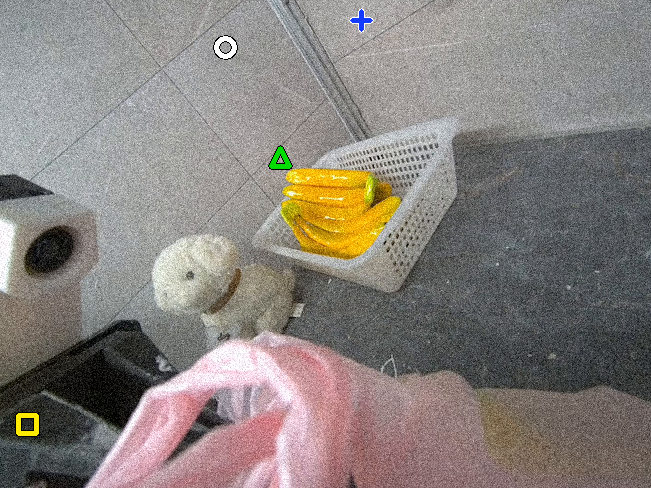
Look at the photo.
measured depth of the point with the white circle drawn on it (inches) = 24.1
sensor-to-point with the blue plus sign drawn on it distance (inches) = 22.4
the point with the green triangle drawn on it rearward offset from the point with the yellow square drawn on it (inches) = 23.7
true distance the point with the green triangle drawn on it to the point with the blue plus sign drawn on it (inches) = 11.7
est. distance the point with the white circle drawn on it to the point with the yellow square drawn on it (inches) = 26.5
